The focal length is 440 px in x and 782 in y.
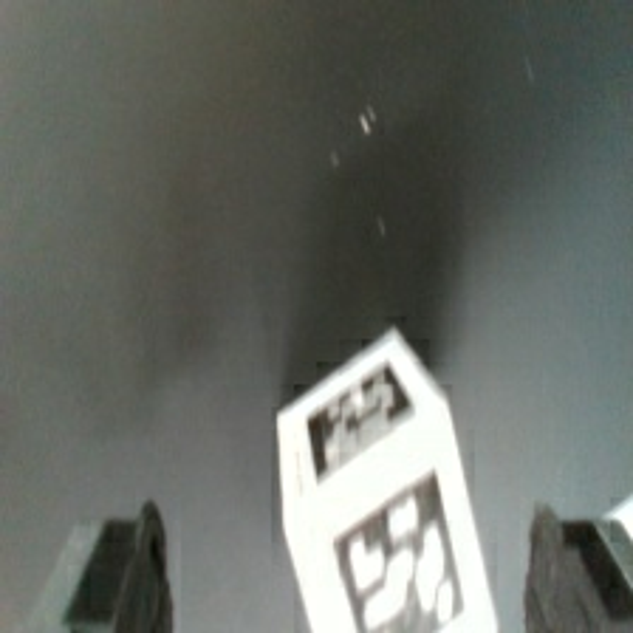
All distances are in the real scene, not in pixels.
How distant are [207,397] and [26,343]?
37 mm

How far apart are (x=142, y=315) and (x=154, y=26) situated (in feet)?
0.109

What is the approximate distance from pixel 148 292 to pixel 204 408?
0.019 m

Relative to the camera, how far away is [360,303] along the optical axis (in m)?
0.102

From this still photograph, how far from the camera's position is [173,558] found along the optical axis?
103 mm

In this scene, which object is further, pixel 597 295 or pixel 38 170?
pixel 597 295

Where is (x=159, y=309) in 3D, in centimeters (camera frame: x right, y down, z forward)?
(-3.4, 0.0, 9.5)

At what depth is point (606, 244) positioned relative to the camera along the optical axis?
0.108m

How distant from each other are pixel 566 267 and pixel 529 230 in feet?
0.037

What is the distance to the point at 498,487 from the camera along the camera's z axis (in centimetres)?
11.2

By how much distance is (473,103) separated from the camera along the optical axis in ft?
0.326

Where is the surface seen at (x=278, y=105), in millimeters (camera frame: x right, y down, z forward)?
(-9, -24, 94)

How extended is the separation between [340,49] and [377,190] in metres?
0.019

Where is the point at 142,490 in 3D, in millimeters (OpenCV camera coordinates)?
(-40, 22, 100)

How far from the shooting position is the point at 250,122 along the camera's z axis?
93mm

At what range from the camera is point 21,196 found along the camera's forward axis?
89 mm

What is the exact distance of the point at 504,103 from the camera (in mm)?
100

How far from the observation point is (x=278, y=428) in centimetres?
10.2

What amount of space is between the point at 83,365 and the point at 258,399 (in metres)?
0.037
